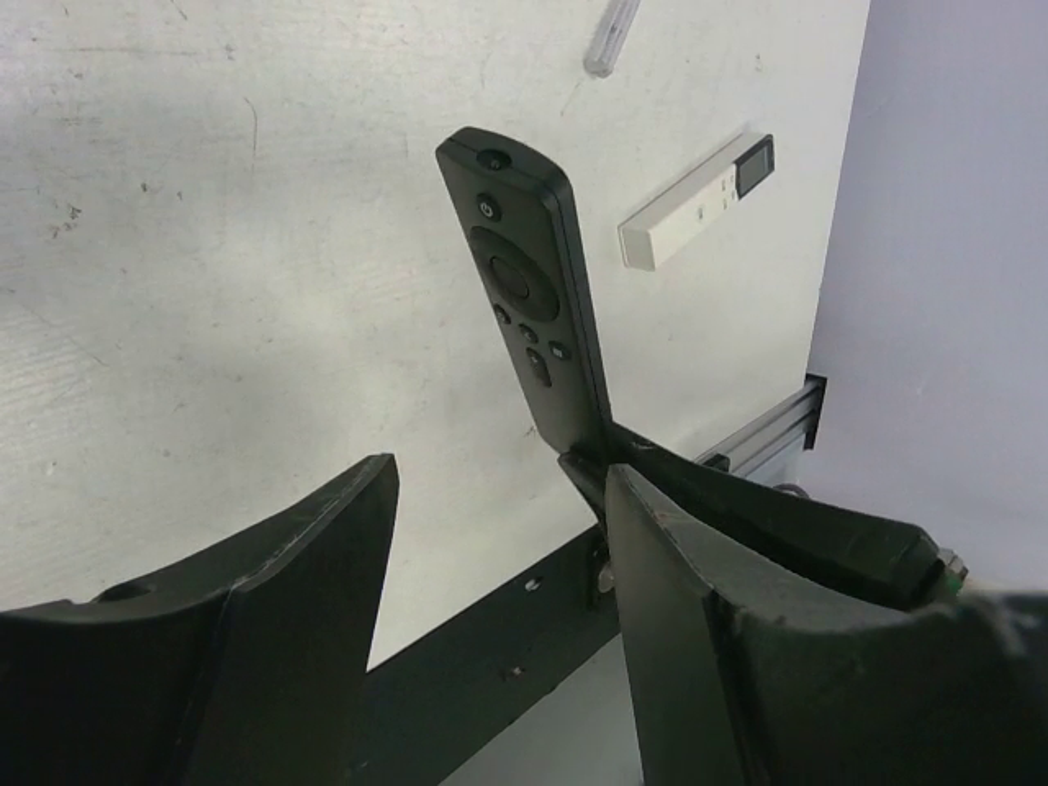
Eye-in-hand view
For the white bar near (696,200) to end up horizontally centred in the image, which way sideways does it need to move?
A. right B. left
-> B
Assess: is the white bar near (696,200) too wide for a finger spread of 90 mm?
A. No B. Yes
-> A
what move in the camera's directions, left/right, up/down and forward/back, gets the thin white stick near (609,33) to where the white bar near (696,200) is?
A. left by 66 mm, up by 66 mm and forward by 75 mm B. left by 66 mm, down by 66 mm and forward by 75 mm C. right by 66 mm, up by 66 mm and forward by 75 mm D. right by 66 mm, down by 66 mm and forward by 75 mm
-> D
